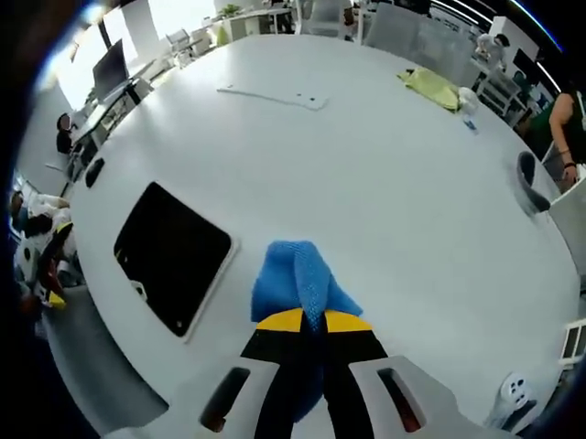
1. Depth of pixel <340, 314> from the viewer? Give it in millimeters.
around 100 millimeters
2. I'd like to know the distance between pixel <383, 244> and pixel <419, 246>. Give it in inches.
around 2.2 inches
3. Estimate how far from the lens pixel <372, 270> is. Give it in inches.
around 8.5 inches
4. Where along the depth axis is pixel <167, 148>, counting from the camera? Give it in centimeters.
around 30.6 centimeters
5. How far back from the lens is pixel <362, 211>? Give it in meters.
around 0.245 meters
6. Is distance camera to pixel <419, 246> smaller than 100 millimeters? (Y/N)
N
